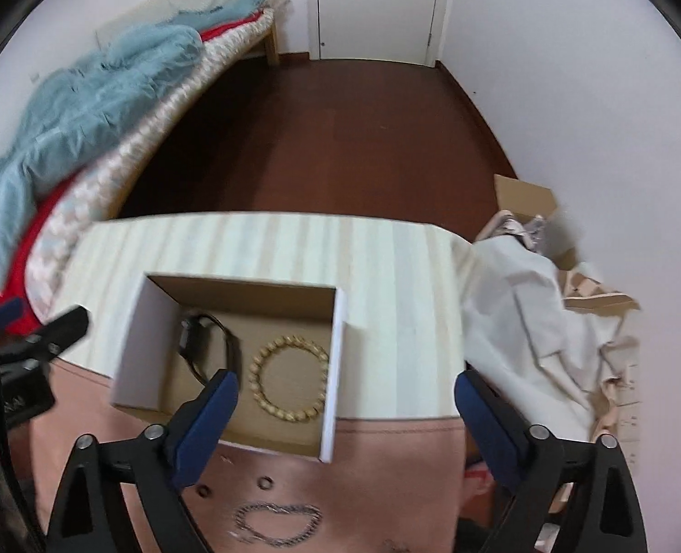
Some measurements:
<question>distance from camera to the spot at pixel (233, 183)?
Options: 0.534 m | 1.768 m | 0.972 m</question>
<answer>0.972 m</answer>
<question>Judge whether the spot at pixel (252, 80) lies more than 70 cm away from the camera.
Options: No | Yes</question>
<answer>Yes</answer>
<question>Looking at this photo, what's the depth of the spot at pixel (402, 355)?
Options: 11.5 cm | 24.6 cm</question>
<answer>24.6 cm</answer>
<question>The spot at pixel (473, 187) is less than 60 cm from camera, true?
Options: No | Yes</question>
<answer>No</answer>
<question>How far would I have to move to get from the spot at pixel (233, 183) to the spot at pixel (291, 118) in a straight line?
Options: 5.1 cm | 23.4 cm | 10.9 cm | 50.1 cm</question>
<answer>50.1 cm</answer>
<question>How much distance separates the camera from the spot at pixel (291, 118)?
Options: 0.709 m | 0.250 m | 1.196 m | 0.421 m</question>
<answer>1.196 m</answer>
